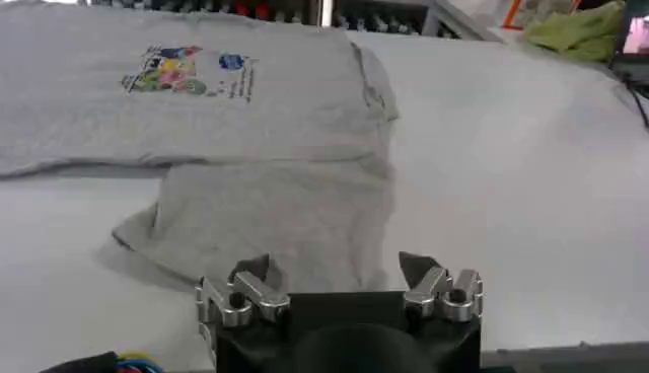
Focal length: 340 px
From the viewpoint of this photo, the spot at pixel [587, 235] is 29 cm away.
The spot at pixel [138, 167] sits 29 cm from the camera.
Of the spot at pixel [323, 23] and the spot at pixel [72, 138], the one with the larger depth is the spot at pixel [323, 23].
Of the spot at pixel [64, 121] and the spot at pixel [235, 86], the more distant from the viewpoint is the spot at pixel [235, 86].
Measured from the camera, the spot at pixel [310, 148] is 33 cm away.
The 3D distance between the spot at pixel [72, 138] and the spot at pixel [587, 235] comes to 47 cm.
